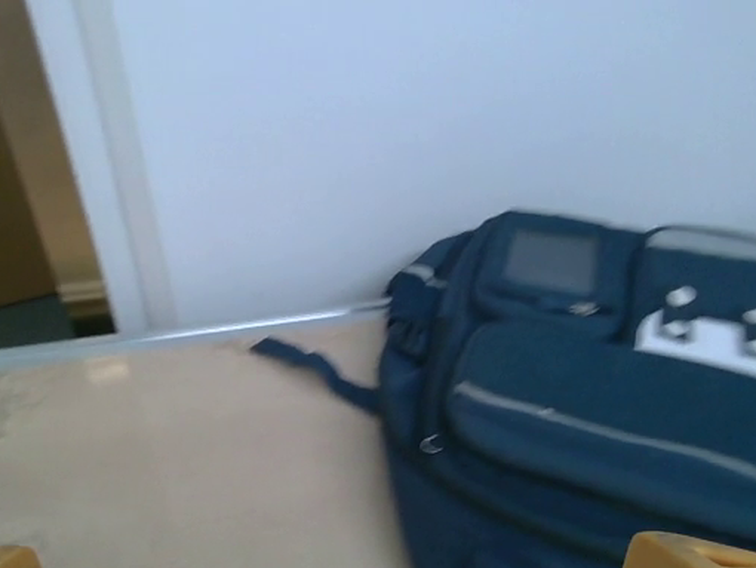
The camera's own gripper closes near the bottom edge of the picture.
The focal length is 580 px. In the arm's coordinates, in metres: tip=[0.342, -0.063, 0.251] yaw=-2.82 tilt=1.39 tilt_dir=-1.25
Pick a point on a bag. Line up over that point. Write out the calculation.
Bag: at (589, 389)
Going straight down, the gripper lands: below the picture
Gap right in the picture ≈ 0.176 m
Gap up in the picture ≈ 0.245 m
Picture right, in the arm's axes = (cos(yaw), sin(yaw)) = (cos(-2.82), sin(-2.82)) = (-0.949, -0.316)
Picture up, in the arm's axes = (-sin(yaw), cos(yaw)) = (0.316, -0.949)
Move = gap right * picture right + gap up * picture up = 0.176 * (-0.949, -0.316) + 0.245 * (0.316, -0.949) = (-0.090, -0.288) m
New position = tip + move = (0.342, -0.063) + (-0.090, -0.288) = (0.252, -0.351) m
Distance to move = sqrt((-0.090)^2 + (-0.288)^2) = 0.302 m
Lined up before the move (within 0.02 m)? 0.302 >= 0.02, so no
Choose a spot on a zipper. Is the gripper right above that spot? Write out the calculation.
Zipper: at (467, 389)
Going straight down, the gripper lands: below the picture
Gap right in the picture ≈ 0.093 m
Gap up in the picture ≈ 0.244 m
Picture right, in the arm's axes = (cos(yaw), sin(yaw)) = (cos(-2.82), sin(-2.82)) = (-0.949, -0.316)
Picture up, in the arm's axes = (-sin(yaw), cos(yaw)) = (0.316, -0.949)
Move = gap right * picture right + gap up * picture up = 0.093 * (-0.949, -0.316) + 0.244 * (0.316, -0.949) = (-0.011, -0.261) m
New position = tip + move = (0.342, -0.063) + (-0.011, -0.261) = (0.331, -0.324) m
Distance to move = sqrt((-0.011)^2 + (-0.261)^2) = 0.261 m
Lined up (within 0.02 m)? 0.261 >= 0.02, so no
